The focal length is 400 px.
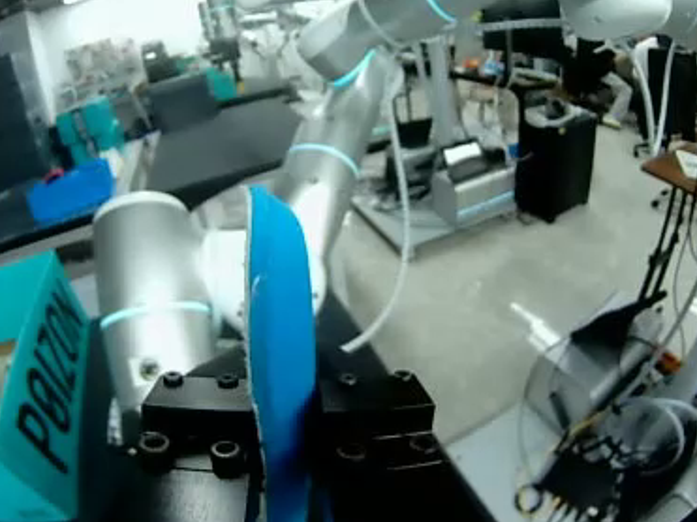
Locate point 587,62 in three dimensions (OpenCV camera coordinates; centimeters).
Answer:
(273.3, -200.8, 340.3)

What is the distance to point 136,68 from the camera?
17.318 ft

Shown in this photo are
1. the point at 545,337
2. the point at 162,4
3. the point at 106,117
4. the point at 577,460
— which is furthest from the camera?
the point at 162,4

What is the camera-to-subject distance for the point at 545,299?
1.592 meters

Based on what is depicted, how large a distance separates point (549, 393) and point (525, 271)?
91.4 centimetres

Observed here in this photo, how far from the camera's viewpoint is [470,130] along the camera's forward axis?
6.958 feet

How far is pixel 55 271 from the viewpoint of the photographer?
49.7cm

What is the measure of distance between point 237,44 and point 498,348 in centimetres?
147.2

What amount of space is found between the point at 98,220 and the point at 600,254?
6.969 feet

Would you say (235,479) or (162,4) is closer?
(235,479)

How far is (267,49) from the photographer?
17.060 feet

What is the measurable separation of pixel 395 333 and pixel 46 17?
7.031 metres

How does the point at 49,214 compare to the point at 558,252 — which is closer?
the point at 49,214

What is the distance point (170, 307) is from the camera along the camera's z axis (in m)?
0.286

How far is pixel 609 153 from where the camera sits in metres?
2.791

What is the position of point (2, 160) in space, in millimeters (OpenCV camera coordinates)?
(-1449, -373, 1165)

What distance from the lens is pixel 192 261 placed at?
321 millimetres

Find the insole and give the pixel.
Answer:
(278, 376)
